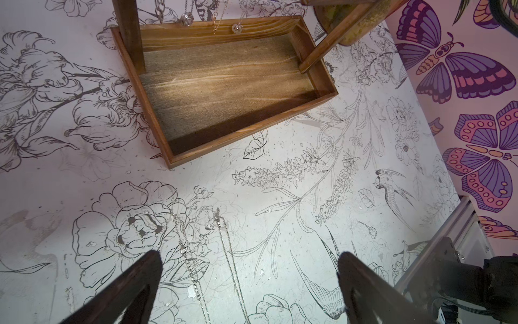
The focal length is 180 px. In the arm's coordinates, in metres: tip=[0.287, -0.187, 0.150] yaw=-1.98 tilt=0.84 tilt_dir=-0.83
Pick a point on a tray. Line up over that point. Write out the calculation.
Tray: at (224, 84)
Where the gripper would land: (202, 234)
Gap right in the picture ~ 0.017 m
Gap up in the picture ~ 0.197 m
Picture right, in the arm's axes = (cos(yaw), sin(yaw)) = (cos(-1.98), sin(-1.98)) = (-0.398, -0.917)
Picture up, in the arm's axes = (-sin(yaw), cos(yaw)) = (0.917, -0.398)
Move = gap right * picture right + gap up * picture up = 0.017 * (-0.398, -0.917) + 0.197 * (0.917, -0.398) = (0.174, -0.094) m
Goal = tip + move = (0.287, -0.187) + (0.174, -0.094) = (0.461, -0.281) m
Length of the move = sqrt(0.174**2 + (-0.094)**2) = 0.198 m
Lined up to begin with (within 0.02 m)? 0.198 >= 0.02, so no
